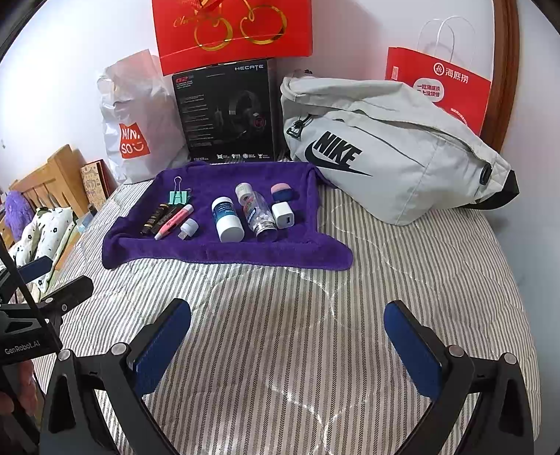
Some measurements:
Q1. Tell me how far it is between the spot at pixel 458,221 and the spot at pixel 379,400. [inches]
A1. 14

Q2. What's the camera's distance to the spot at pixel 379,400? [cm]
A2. 16

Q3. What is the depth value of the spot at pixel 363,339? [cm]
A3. 22

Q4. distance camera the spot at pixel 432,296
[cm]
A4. 24

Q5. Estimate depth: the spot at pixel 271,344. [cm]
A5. 22

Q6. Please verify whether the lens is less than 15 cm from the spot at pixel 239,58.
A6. No.

